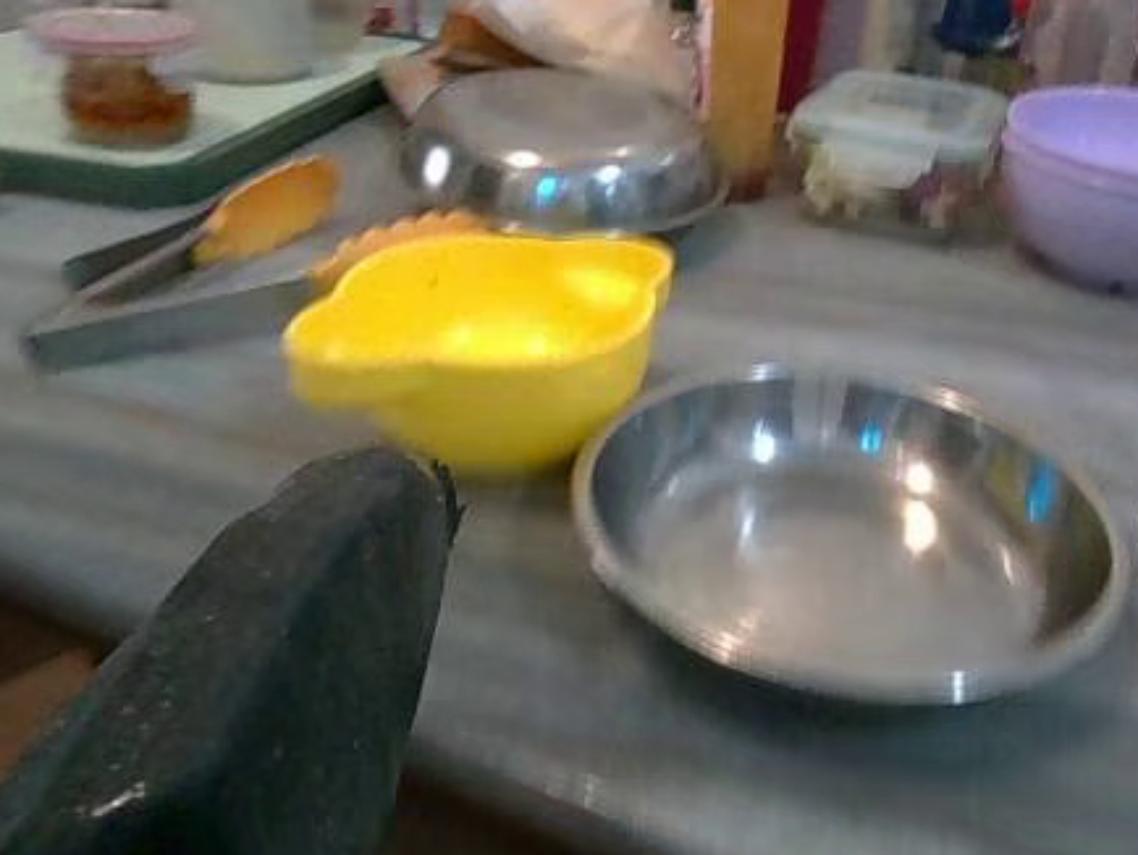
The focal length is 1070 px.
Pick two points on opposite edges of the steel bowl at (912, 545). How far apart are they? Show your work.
Physical span: about 15.4 cm
Opposite edges: (576, 501), (1125, 574)
Span in the image = sqrt((1125 - 576)^2 + (574 - 501)^2) = 554 px
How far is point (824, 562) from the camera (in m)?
0.334
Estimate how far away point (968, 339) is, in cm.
49.0
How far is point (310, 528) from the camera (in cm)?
7.7
